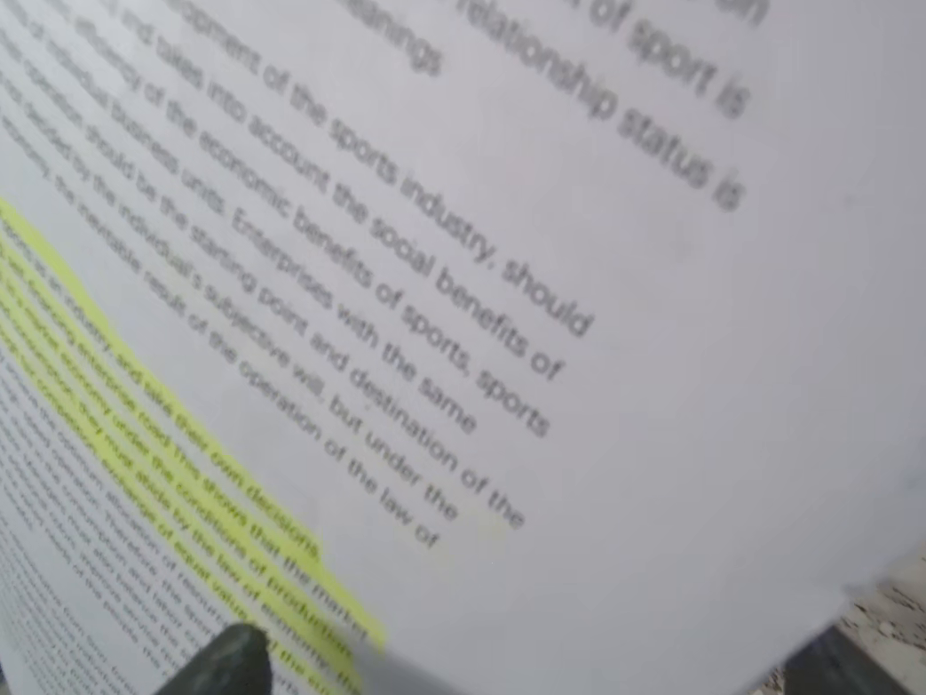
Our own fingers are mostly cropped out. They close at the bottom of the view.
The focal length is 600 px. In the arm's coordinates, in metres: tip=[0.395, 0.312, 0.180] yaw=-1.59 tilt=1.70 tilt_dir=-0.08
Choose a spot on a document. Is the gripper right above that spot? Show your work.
Document: at (556, 188)
Spot straight below the gripper: (514, 656)
Gap right in the image ≈ 0.037 m
Gap up in the image ≈ -0.011 m, after correcting for the viewing angle (in raw pixels, the point is above the landing spot)
Image right, in the arm's axes = (cos(yaw), sin(yaw)) = (cos(-1.59), sin(-1.59)) = (-0.019, -1.000)
Image up, in the arm's axes = (-sin(yaw), cos(yaw)) = (1.000, -0.019)
Move = gap right × image right + gap up × image up = 0.037 × (-0.019, -1.000) + (-0.011) × (1.000, -0.019) = (-0.012, -0.037) m
Target = tip + move = (0.395, 0.312) + (-0.012, -0.037) = (0.383, 0.275) m
Length of the move = √((-0.012)² + (-0.037)²) = 0.039 m
Lined up (within 0.02 m)? 0.039 ≥ 0.02, so no
